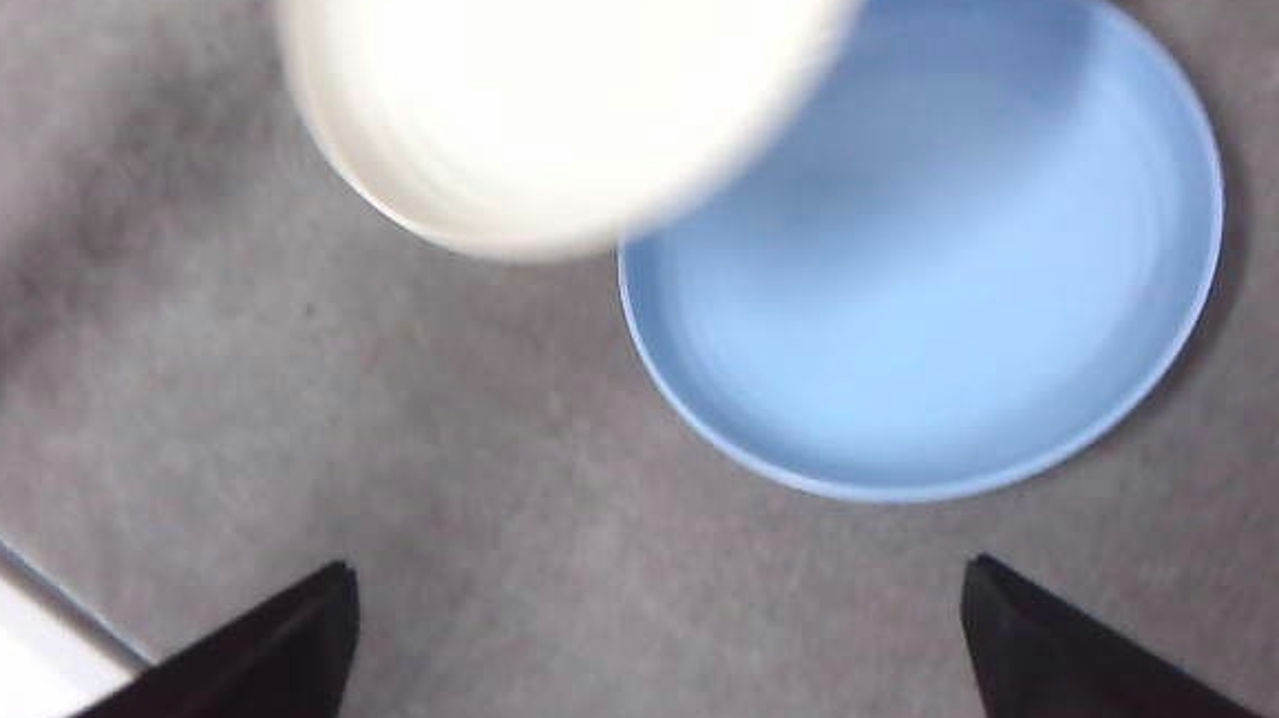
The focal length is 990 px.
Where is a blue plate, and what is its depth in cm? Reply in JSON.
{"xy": [955, 272], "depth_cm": 34.7}
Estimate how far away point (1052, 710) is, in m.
0.10
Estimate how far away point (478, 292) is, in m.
0.41
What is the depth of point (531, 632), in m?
0.35
